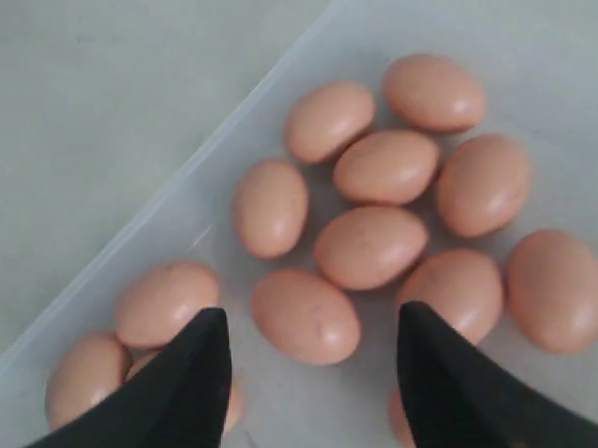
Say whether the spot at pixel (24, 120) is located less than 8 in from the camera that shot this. nope
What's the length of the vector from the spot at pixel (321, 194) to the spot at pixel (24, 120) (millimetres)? 225 mm
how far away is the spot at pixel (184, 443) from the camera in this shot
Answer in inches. 3.3 in
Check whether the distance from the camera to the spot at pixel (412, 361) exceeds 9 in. nope
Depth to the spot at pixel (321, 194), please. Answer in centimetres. 29.2 cm
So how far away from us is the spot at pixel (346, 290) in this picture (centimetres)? 27.6 cm
